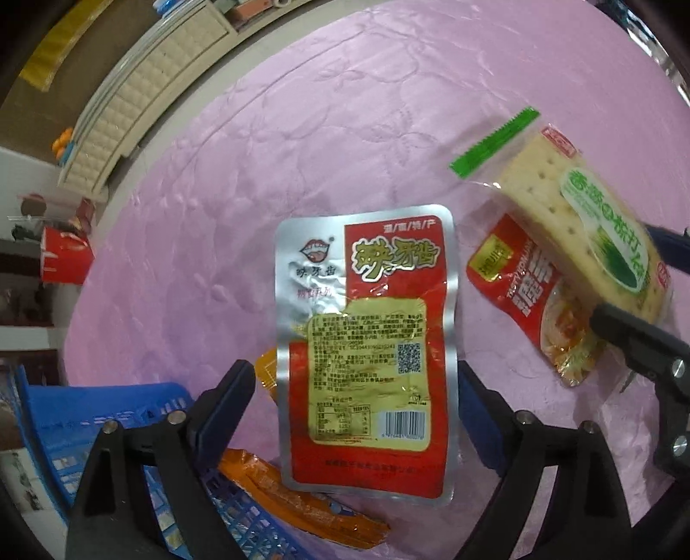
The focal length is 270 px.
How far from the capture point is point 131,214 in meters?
0.170

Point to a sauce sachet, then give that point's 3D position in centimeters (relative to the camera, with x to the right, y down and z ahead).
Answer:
(531, 297), at (8.0, 0.4, 9.6)

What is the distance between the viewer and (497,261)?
0.332 ft

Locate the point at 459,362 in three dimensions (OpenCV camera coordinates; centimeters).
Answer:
(4.6, 3.0, 9.9)

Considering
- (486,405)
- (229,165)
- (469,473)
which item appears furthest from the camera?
(229,165)

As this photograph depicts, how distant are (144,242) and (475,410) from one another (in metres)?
0.235

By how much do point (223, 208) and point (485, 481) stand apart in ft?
0.685

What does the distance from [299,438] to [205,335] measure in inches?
3.13

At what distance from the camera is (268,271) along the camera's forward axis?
128 mm

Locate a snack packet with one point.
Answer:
[302,504]

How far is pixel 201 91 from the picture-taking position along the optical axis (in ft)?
2.491

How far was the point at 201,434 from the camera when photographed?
0.200 ft

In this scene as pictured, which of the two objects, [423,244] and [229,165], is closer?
[423,244]

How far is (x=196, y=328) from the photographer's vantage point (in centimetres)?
13.9

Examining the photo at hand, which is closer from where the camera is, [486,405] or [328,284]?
[486,405]

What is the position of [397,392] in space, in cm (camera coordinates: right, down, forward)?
(2.0, 4.3, 10.3)

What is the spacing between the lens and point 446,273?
10.6 cm

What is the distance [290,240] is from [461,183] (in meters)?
0.086

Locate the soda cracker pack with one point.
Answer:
(595, 216)

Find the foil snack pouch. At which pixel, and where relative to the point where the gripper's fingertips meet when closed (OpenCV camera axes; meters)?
(365, 345), offset (0.007, -0.011, -0.021)

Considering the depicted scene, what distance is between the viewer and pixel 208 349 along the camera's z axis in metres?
0.135

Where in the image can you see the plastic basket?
(72,409)
